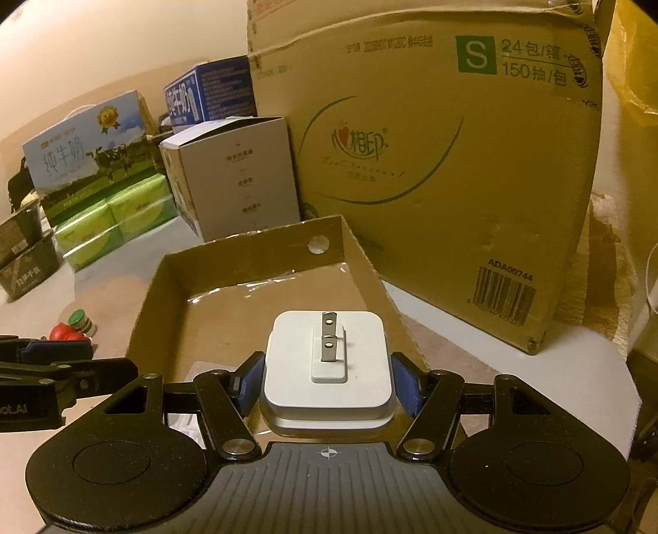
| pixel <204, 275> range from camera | 34.6cm. |
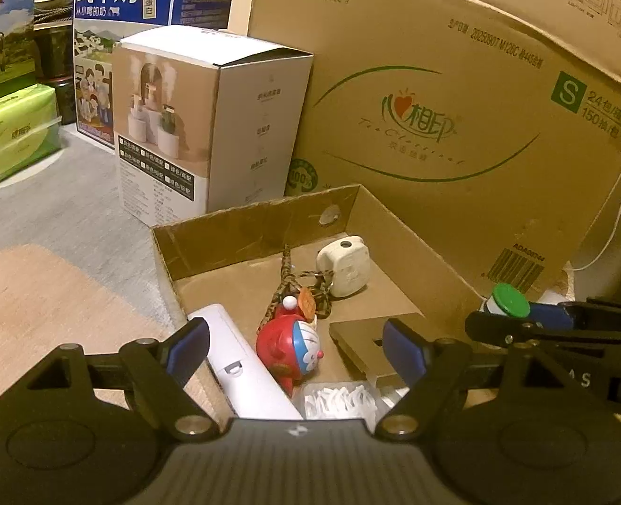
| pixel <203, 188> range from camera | 26.1cm. |
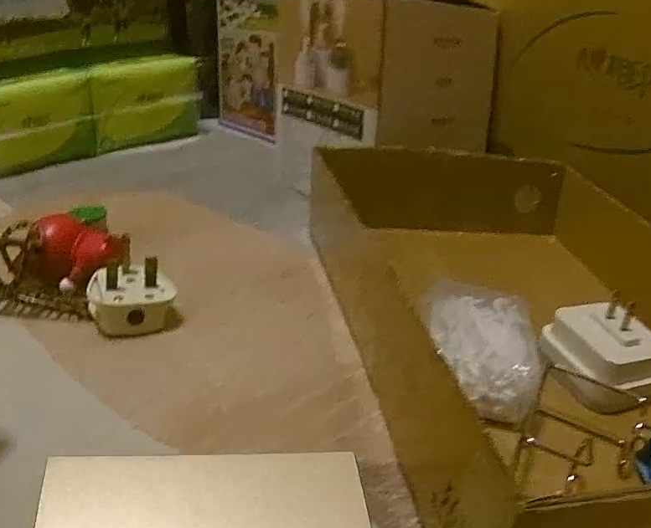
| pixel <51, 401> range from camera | 27.2cm. |
